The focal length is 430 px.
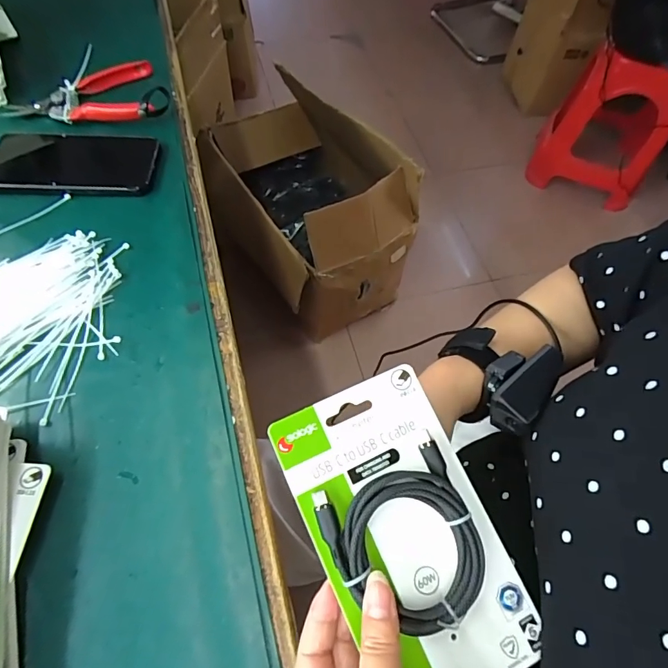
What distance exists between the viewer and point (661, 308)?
0.253 metres

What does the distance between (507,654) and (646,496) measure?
11.7cm

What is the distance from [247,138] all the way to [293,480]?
1.189m

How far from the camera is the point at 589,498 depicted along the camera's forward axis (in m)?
0.225

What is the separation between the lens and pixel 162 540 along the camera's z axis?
26.9 cm

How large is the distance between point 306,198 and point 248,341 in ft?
1.504

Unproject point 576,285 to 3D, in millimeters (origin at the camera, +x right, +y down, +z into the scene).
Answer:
(204, -41, 361)

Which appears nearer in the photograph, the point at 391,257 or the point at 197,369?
the point at 197,369

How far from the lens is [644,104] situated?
1406mm

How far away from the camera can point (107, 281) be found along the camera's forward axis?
358mm

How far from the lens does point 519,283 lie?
1344 mm

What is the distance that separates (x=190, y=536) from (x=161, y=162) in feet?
1.162

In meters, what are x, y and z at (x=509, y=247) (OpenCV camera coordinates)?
(0.648, -0.322, 1.585)

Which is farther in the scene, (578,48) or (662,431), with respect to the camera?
(578,48)

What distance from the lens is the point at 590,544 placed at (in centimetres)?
21.5

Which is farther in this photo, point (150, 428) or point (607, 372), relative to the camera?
point (150, 428)

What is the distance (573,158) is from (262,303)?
1153 mm

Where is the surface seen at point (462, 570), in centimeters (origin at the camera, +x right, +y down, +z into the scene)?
(7.1, 13.1, 23.5)

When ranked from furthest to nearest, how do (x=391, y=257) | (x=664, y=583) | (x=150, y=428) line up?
(x=391, y=257)
(x=150, y=428)
(x=664, y=583)

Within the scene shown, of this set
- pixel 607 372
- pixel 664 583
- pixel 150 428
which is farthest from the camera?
pixel 150 428

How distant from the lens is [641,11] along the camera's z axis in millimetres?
1158

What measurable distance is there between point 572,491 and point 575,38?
186.0 cm

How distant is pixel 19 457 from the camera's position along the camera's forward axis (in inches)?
10.96
